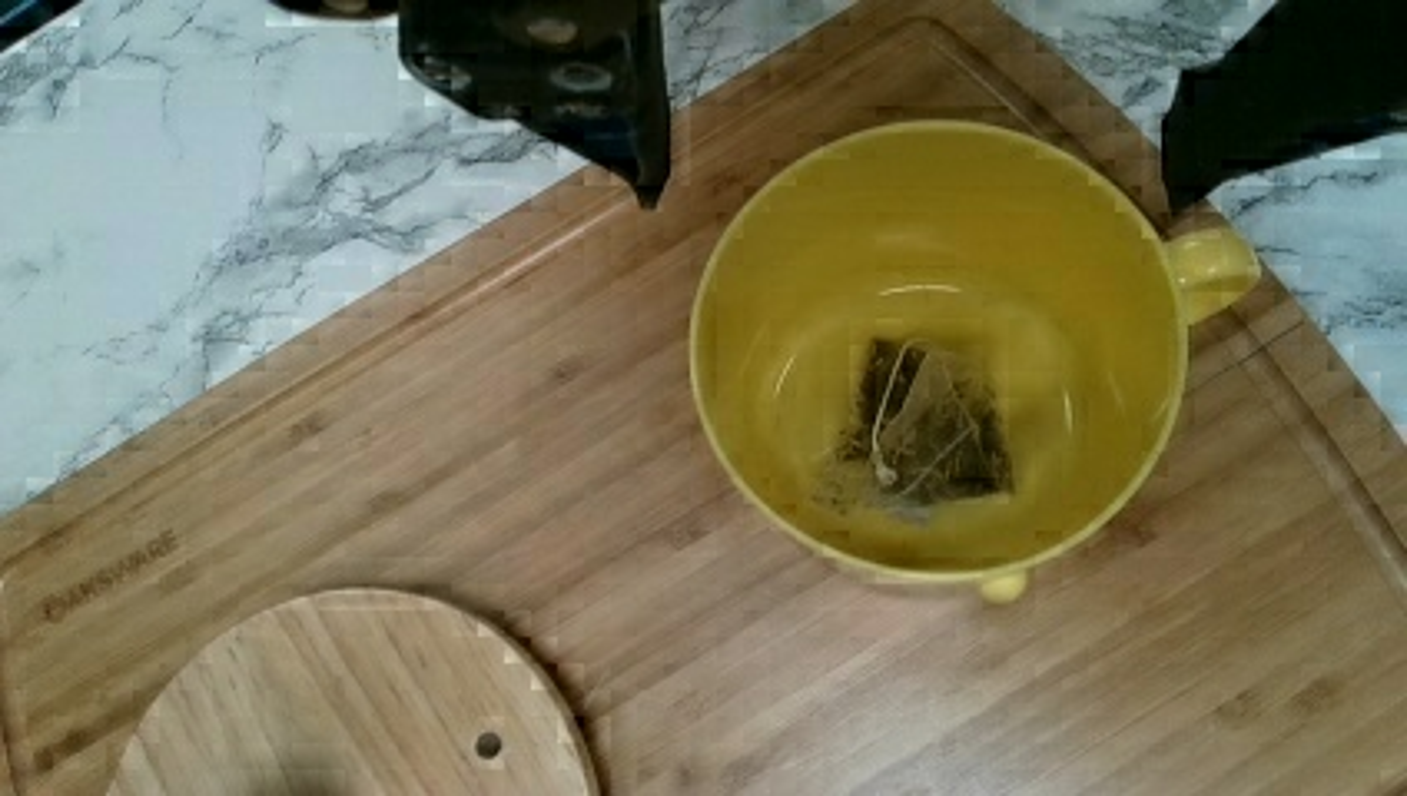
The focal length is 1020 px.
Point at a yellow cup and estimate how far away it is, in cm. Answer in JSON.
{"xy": [940, 233], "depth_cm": 28.0}
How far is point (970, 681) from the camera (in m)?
0.280
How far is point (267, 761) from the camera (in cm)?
28.0
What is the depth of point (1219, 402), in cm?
29.0
